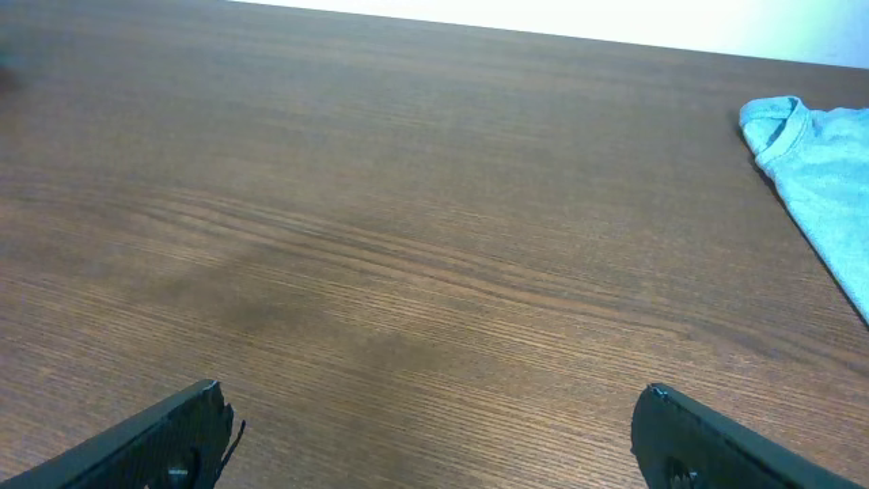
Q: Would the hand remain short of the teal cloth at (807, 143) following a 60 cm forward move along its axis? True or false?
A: false
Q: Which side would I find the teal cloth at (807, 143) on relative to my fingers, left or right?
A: Hmm, right.
